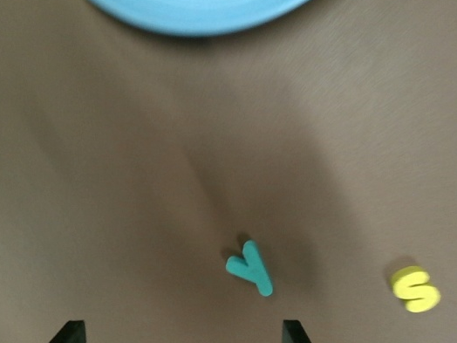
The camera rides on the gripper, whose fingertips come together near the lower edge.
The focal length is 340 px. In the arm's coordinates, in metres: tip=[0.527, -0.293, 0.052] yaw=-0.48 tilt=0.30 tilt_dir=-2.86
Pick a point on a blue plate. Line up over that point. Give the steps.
Blue plate: at (171, 10)
Where the gripper would land: (209, 270)
Gap right in the image ≈ -0.014 m
Gap up in the image ≈ 0.148 m
Image right, in the arm's axes = (cos(yaw), sin(yaw)) = (cos(-0.48), sin(-0.48)) = (0.887, -0.462)
Image up, in the arm's axes = (-sin(yaw), cos(yaw)) = (0.462, 0.887)
Move = gap right × image right + gap up × image up = -0.014 × (0.887, -0.462) + 0.148 × (0.462, 0.887) = (0.056, 0.138) m
Target = tip + move = (0.527, -0.293) + (0.056, 0.138) = (0.583, -0.155) m
Distance to move = √(0.056² + 0.138²) = 0.149 m
Lined up to begin with (within 0.02 m)? 0.149 ≥ 0.02, so no
